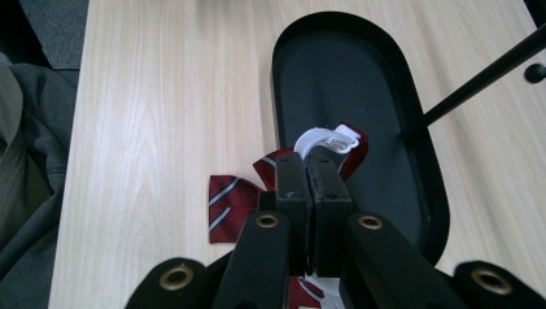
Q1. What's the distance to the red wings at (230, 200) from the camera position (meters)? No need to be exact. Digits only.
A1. 0.27

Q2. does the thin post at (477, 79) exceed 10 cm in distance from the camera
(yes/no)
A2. Yes.

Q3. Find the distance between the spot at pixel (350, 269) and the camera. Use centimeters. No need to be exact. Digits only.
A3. 7

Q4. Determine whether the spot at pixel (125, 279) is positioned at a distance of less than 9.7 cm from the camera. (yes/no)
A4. No.

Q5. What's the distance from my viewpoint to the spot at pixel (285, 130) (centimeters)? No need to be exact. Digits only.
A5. 30

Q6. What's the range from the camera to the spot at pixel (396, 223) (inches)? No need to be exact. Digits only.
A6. 11

